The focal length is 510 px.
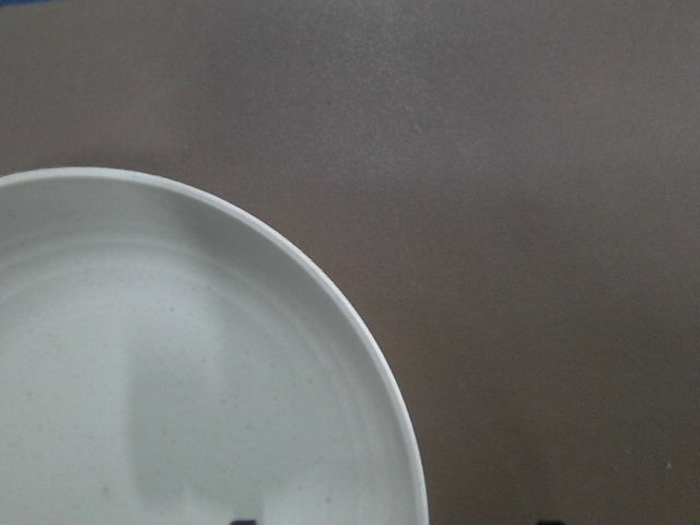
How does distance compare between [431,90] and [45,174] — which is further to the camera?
[431,90]

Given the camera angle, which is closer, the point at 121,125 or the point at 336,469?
the point at 336,469

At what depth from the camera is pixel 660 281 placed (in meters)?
0.163

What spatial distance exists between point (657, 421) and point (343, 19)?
0.553ft

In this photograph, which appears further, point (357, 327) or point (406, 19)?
point (406, 19)

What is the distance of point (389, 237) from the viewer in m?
0.169

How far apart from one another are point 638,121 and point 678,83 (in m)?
0.019

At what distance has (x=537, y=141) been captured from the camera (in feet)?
0.551

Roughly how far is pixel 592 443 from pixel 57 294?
181 mm

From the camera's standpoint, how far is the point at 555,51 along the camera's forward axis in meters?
0.169

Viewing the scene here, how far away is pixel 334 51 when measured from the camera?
17.4cm

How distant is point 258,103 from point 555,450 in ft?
0.496

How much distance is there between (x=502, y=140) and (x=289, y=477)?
0.130 meters

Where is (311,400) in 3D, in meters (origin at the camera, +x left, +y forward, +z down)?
(0.013, 0.160, 0.044)

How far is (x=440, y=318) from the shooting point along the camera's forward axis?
16.7 cm

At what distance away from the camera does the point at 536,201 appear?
0.548 feet

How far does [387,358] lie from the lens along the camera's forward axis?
0.548ft

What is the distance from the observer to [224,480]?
0.164 m

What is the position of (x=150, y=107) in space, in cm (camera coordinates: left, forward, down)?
(7.0, 17.6, -5.3)

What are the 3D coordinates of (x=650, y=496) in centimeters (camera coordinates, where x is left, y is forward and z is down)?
(-9.5, 16.0, 7.5)

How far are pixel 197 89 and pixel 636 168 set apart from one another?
5.91 inches
